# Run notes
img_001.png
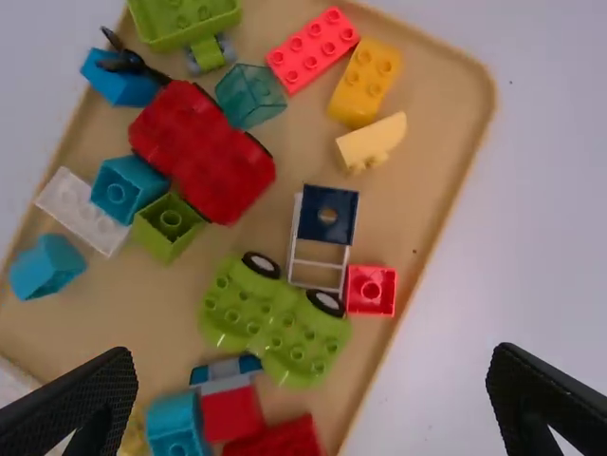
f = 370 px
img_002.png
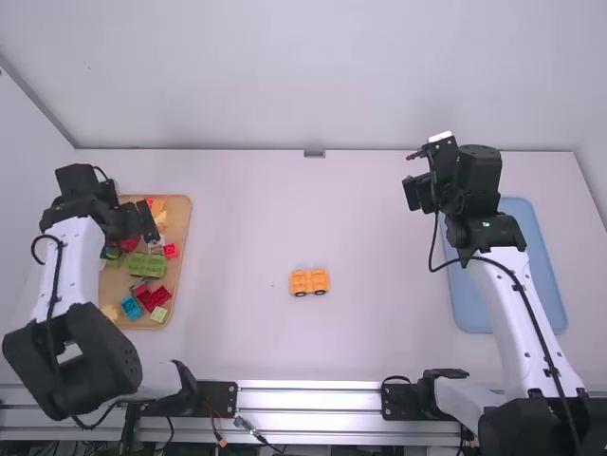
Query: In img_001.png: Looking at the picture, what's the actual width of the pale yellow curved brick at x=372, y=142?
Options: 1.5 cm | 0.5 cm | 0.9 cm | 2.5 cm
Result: 2.5 cm
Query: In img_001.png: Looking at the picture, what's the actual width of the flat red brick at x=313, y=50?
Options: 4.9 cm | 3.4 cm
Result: 3.4 cm
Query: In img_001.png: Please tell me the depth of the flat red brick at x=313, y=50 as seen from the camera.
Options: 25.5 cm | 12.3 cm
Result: 25.5 cm
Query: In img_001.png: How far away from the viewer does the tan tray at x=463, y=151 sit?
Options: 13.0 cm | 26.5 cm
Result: 26.5 cm
